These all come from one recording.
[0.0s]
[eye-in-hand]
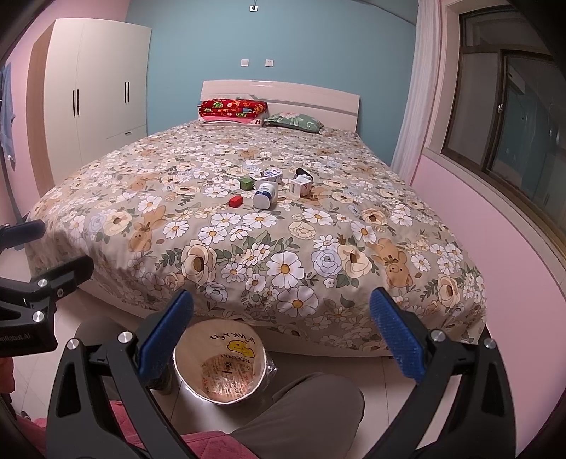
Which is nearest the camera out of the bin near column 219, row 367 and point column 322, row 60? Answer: The bin near column 219, row 367 sits closer.
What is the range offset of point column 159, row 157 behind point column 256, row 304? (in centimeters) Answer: Roughly 50.0 cm.
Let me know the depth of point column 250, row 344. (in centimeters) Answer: Looks like 58.2 cm.
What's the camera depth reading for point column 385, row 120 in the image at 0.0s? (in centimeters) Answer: The depth is 198.3 cm.
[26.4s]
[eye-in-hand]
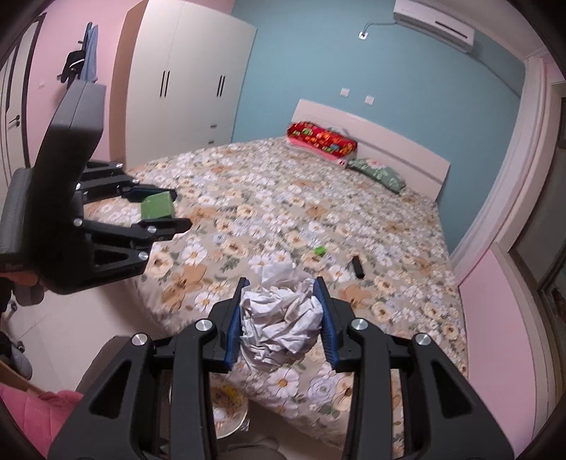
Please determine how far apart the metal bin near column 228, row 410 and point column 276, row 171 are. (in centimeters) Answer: Best guess: 133.2 cm.
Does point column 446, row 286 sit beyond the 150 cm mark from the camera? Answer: no
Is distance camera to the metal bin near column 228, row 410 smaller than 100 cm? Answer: yes
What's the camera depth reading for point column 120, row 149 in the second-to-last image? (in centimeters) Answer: Somewhere near 105.2 cm.
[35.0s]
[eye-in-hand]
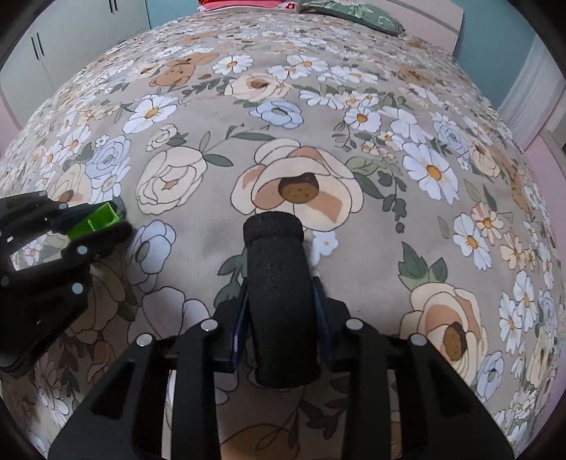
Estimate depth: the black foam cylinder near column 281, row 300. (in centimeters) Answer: 9.0 cm from the camera.
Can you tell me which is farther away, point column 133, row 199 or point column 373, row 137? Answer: That's point column 373, row 137.
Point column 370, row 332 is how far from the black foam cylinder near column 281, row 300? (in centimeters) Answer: Roughly 4.0 cm.
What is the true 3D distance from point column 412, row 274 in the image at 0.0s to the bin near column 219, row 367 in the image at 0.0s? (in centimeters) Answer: roughly 69.8 cm
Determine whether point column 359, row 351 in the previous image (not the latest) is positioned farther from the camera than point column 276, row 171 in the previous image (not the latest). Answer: no
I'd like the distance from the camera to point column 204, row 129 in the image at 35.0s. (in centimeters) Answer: Looks like 17.6 cm.
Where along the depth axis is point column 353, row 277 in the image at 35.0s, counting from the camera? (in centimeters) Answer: Approximately 12.5 cm.
